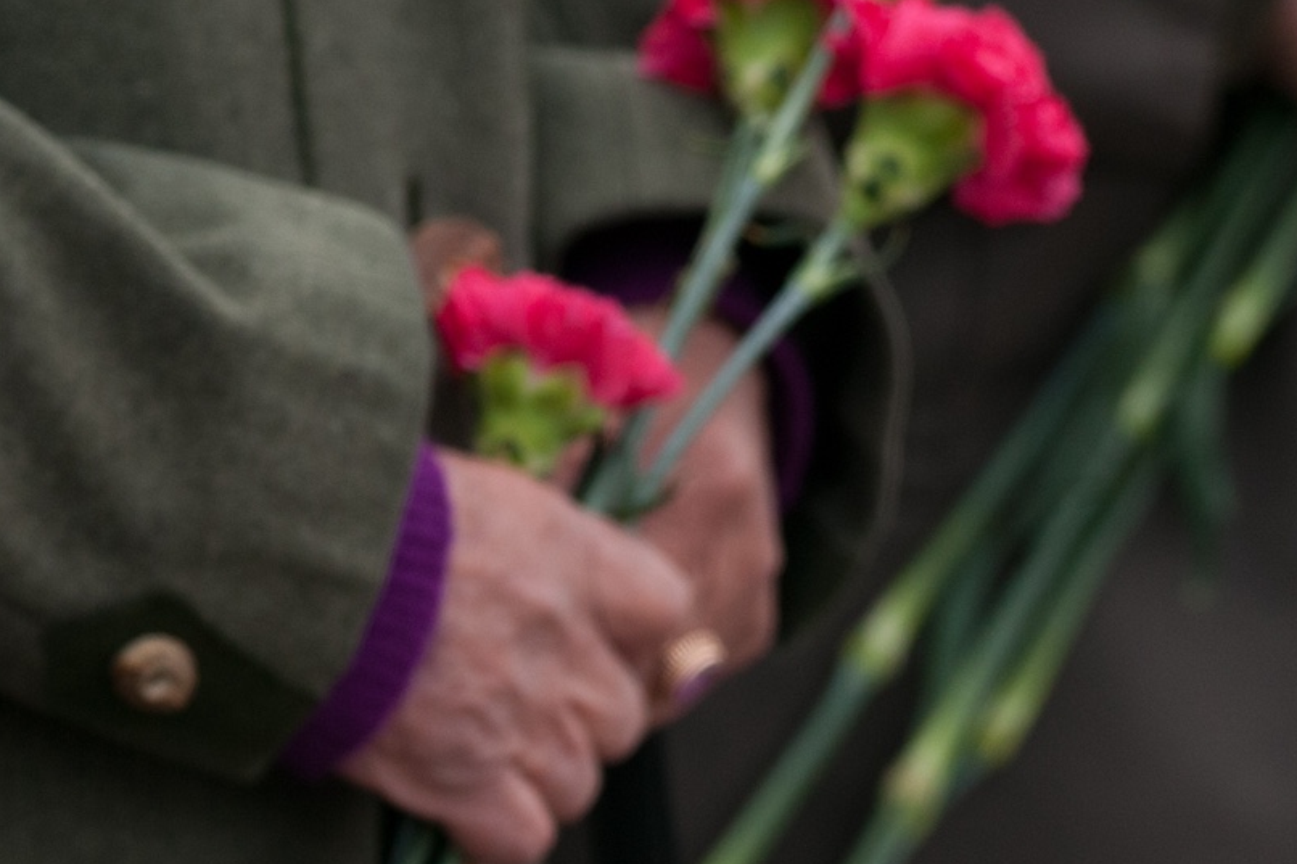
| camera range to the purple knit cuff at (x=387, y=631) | 113.1 centimeters |
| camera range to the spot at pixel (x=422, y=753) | 114.8 centimeters |
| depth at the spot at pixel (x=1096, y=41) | 145.8 centimeters |
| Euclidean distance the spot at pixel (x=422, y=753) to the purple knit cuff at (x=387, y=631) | 3.7 centimeters |
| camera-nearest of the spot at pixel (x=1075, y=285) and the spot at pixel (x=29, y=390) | the spot at pixel (x=29, y=390) |
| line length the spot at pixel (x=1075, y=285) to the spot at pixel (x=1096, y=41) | 13.1 centimeters |
